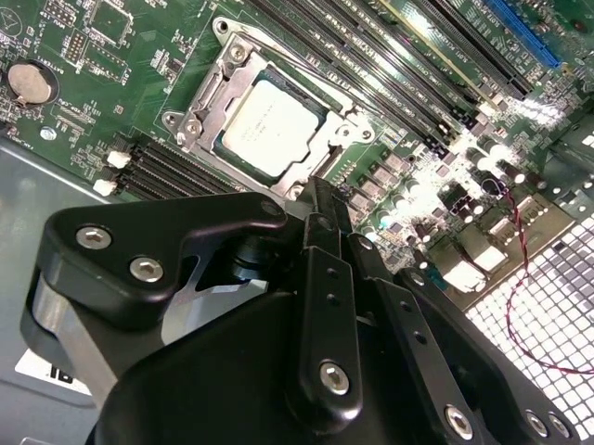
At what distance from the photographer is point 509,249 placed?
0.228 meters

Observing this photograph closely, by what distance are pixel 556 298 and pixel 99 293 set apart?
0.707 feet

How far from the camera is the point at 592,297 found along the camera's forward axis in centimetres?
17.8

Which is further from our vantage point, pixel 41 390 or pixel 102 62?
pixel 102 62

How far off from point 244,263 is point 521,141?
0.192 m

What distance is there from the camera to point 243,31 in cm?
17.8

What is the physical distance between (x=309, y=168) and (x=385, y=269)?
0.108 meters

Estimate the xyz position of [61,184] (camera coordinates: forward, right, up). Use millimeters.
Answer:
(209, -134, 21)

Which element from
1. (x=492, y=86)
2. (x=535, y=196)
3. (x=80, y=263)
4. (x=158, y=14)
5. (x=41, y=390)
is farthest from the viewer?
(x=535, y=196)

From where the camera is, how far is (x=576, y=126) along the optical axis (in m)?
0.210

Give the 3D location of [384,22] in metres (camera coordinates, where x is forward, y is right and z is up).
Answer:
(0.178, 0.043, 0.097)

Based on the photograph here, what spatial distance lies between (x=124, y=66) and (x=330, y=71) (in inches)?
4.17

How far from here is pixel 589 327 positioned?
173mm

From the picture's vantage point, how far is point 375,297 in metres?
0.096

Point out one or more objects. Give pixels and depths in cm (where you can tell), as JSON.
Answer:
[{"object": "thin wire lever", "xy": [312, 72]}, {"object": "cpu cover", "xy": [199, 113], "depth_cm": 19.7}]

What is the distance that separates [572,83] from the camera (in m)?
0.198

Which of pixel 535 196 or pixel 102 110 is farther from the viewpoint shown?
pixel 535 196

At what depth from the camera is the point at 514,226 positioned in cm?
22.6
